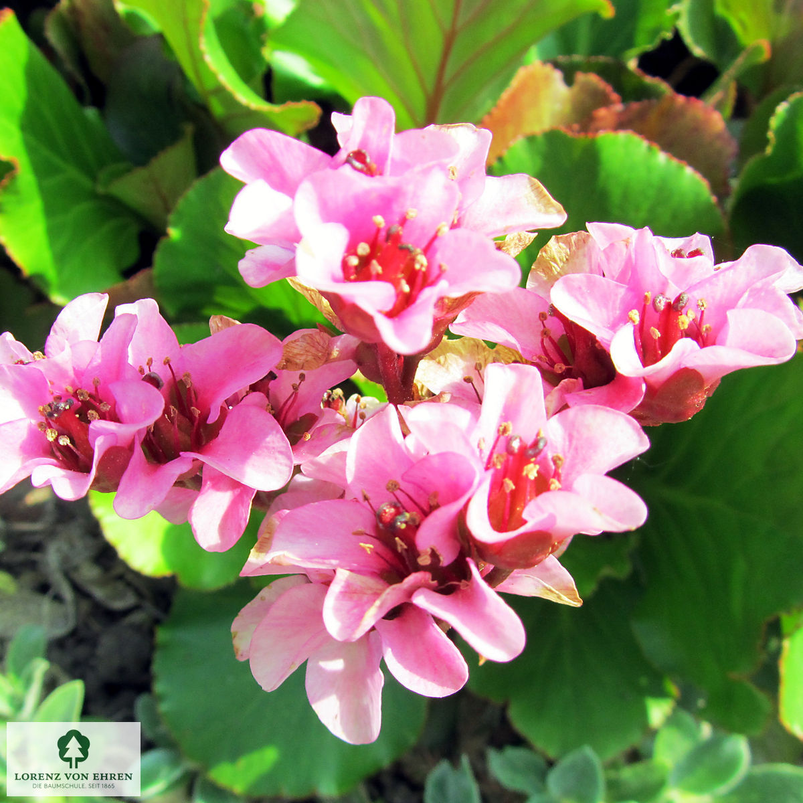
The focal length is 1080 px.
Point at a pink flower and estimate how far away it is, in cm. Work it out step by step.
Location: (382, 221)
Edge pixels: (235, 201), (558, 223)
Span in the image = sqrt((558 - 235)^2 + (223 - 201)^2) = 324 px
True span: about 3.1 cm
Depth = focal length * true span / span in the image = 1080 * 3.1 / 324 = 10.3 cm
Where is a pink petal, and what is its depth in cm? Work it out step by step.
Location: (330, 538)
Edge pixels: (274, 534), (394, 555)
Span in the image = sqrt((394 - 274)^2 + (555 - 534)^2) = 122 px
True span: about 1.2 cm
Depth = focal length * true span / span in the image = 1080 * 1.2 / 122 = 10.6 cm
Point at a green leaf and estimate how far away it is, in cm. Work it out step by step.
Location: (260, 715)
Edge pixels: (156, 650), (369, 773)
Span in the image = sqrt((369 - 156)^2 + (773 - 650)^2) = 246 px
True span: about 4.2 cm
Depth = focal length * true span / span in the image = 1080 * 4.2 / 246 = 18.4 cm
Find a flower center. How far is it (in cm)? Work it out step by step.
Location: (518, 476)
Edge pixels: (502, 530), (539, 431)
Span in the image = sqrt((539 - 502)^2 + (530 - 431)^2) = 106 px
True span: about 1.1 cm
Depth = focal length * true span / span in the image = 1080 * 1.1 / 106 = 11.2 cm
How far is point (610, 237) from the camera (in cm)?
12.2
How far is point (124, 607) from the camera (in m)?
0.207
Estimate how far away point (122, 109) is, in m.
0.221
